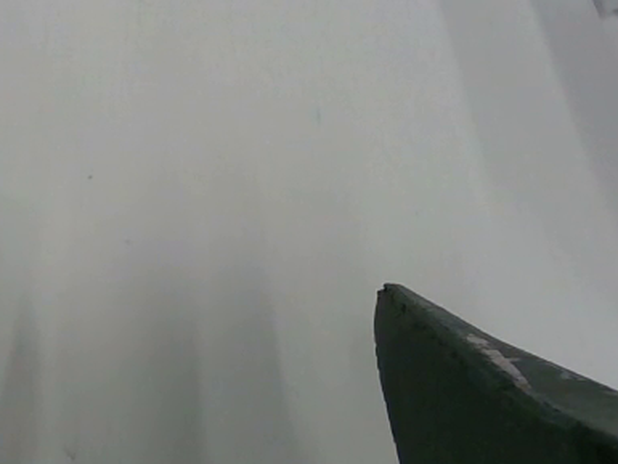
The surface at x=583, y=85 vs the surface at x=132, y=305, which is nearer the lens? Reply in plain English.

Between the surface at x=132, y=305 and the surface at x=583, y=85, the nearer to the camera turns out to be the surface at x=132, y=305.

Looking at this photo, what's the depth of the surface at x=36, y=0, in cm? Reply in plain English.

By my estimate, the surface at x=36, y=0 is 23.8 cm from the camera.

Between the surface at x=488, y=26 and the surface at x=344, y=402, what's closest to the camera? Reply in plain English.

Between the surface at x=488, y=26 and the surface at x=344, y=402, the one closer to the camera is the surface at x=344, y=402.

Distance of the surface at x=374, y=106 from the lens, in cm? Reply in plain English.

The camera's distance to the surface at x=374, y=106 comes out to 24.2 cm.

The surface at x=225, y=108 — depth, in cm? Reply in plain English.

In camera coordinates, the surface at x=225, y=108 has a depth of 23.1 cm.

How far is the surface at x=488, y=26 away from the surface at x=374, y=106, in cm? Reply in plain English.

Measured point to point, the surface at x=488, y=26 and the surface at x=374, y=106 are 5.9 cm apart.

